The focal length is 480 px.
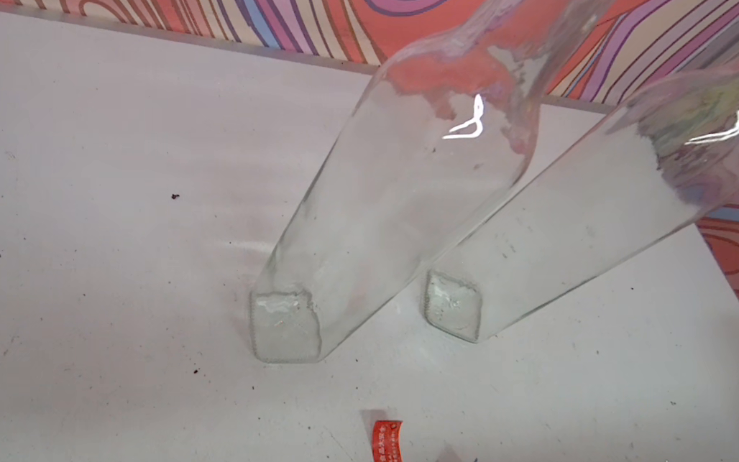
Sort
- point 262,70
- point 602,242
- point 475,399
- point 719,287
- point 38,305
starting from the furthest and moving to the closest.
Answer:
point 719,287
point 262,70
point 475,399
point 602,242
point 38,305

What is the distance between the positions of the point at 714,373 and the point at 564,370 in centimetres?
19.2

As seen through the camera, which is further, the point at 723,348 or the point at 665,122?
the point at 723,348

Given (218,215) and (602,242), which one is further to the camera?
(218,215)

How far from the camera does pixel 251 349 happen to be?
12.07 inches

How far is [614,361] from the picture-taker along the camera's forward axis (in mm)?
471

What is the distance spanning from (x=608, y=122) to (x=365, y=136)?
15.7cm

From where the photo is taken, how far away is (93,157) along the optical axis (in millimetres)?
322

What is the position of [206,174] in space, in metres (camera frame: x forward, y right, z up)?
(0.364, -0.127, 0.041)

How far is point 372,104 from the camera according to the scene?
0.196 m

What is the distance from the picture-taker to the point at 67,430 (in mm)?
227

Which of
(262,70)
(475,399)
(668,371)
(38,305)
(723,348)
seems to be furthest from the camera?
(723,348)

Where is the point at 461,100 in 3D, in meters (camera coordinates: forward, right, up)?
(0.175, 0.027, 0.038)

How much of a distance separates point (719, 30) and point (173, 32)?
0.648 m

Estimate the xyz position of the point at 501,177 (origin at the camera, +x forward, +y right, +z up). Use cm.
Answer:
(19.1, 4.4, 1.6)

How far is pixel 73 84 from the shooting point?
34.6cm

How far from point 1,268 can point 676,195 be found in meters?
0.368

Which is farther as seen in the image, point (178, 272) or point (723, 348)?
point (723, 348)

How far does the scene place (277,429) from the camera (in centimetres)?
28.6

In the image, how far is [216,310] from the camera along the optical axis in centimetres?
30.8

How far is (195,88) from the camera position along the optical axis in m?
0.403

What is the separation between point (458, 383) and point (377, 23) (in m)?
0.345

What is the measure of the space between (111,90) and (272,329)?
0.716 feet
